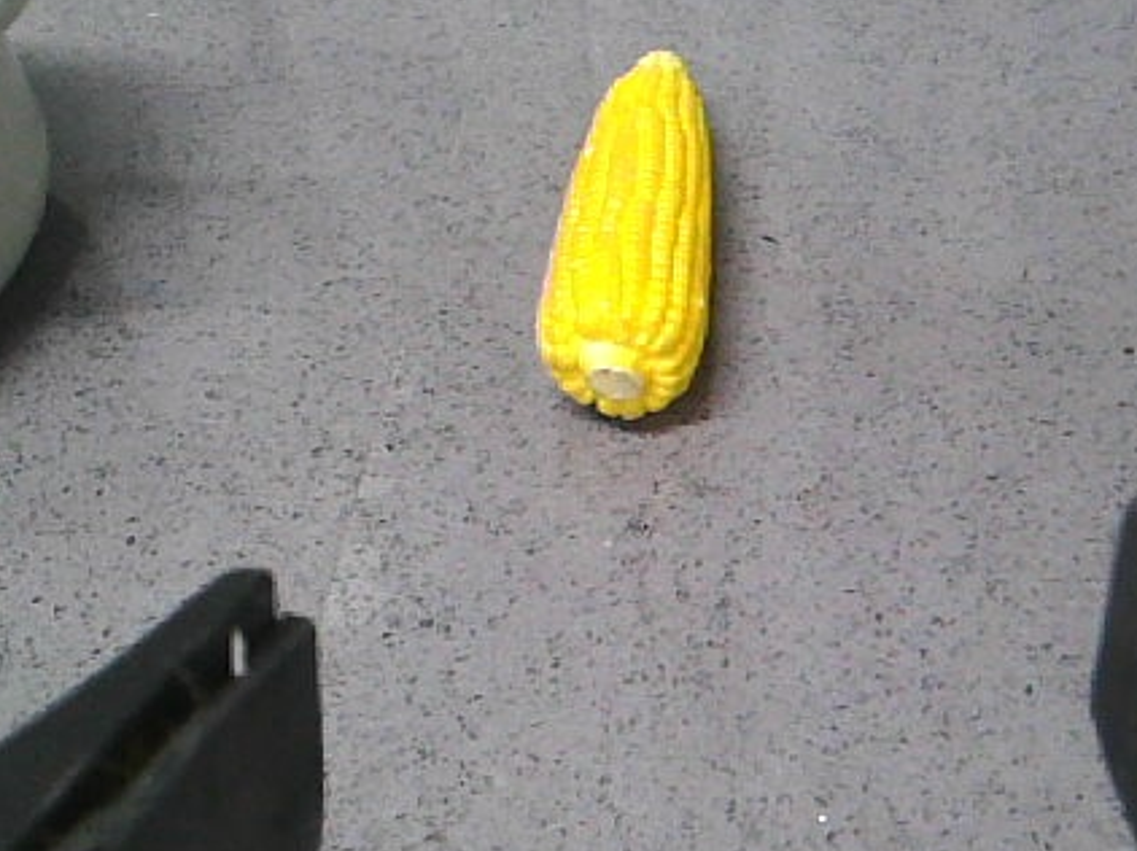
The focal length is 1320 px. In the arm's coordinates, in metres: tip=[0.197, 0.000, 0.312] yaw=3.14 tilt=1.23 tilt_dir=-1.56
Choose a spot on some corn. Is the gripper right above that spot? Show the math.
Corn: pixel (623, 302)
Spot straight below the gripper: below the picture
Gap right in the picture ≈ -0.027 m
Gap up in the picture ≈ 0.227 m
Picture right, in the arm's axes = (cos(yaw), sin(yaw)) = (cos(3.14), sin(3.14)) = (-1.000, 0.002)
Picture up, in the arm's axes = (-sin(yaw), cos(yaw)) = (-0.002, -1.000)
Move = gap right * picture right + gap up * picture up = -0.027 * (-1.000, 0.002) + 0.227 * (-0.002, -1.000) = (0.027, -0.227) m
Goal = tip + move = (0.197, 0.000) + (0.027, -0.227) = (0.224, -0.227) m
Distance to move = sqrt(0.027^2 + (-0.227)^2) = 0.229 m
Lined up (within 0.02 m)? 0.229 >= 0.02, so no
